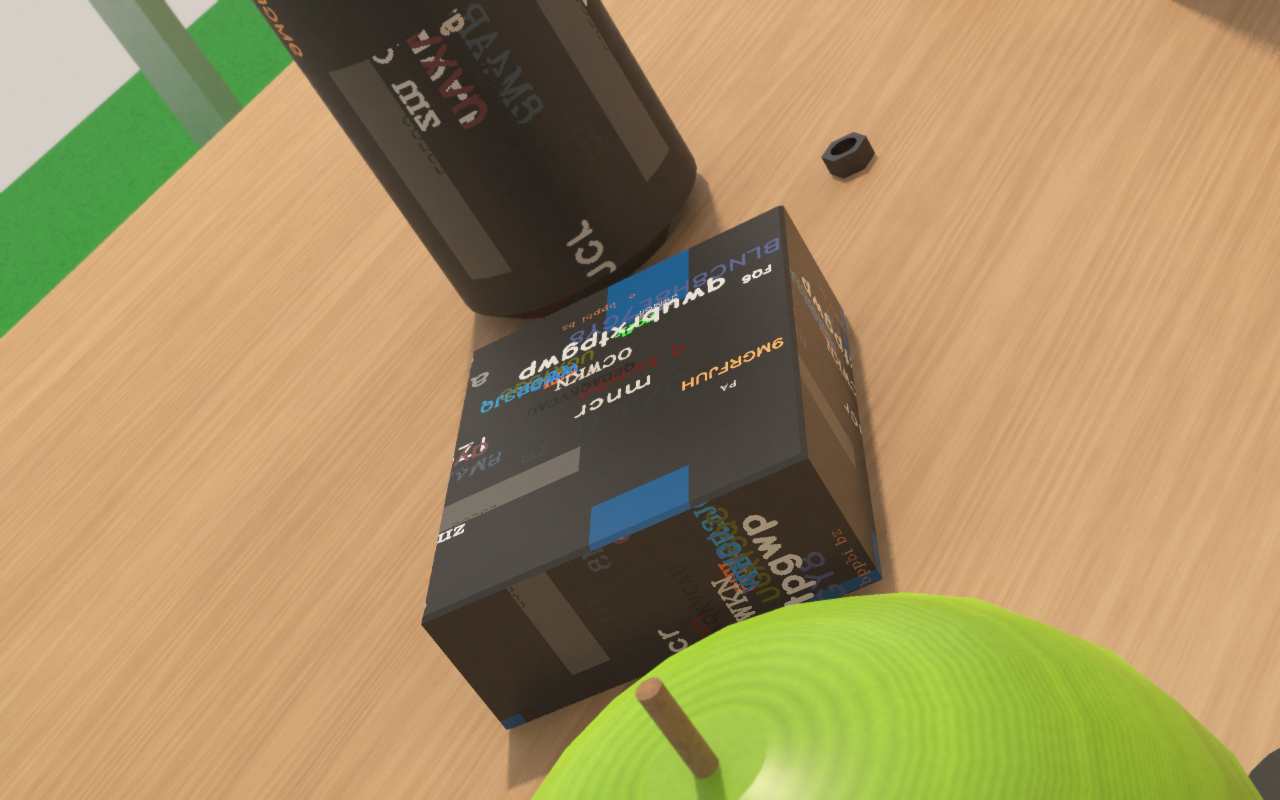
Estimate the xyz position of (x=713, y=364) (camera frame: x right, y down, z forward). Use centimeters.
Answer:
(1.3, -0.6, 30.0)

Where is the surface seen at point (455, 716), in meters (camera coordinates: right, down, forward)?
(-0.032, 0.056, 0.310)

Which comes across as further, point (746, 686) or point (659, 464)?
point (659, 464)

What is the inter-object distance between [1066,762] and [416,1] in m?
0.263

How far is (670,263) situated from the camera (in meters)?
0.338

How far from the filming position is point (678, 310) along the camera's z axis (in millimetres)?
321

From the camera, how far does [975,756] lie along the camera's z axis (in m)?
0.142

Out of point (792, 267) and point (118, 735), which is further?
point (118, 735)

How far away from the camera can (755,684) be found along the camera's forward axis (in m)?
0.156

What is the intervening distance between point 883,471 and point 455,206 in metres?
0.137

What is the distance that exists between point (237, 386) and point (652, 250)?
5.45 inches

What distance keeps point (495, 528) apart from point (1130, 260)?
0.121 meters

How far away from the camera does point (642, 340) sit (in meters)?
0.320

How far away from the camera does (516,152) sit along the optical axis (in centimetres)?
38.5

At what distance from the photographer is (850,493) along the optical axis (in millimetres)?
282

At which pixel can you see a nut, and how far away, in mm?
(848, 155), 389 mm

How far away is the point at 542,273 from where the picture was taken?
0.401m

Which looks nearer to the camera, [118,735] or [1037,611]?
[1037,611]
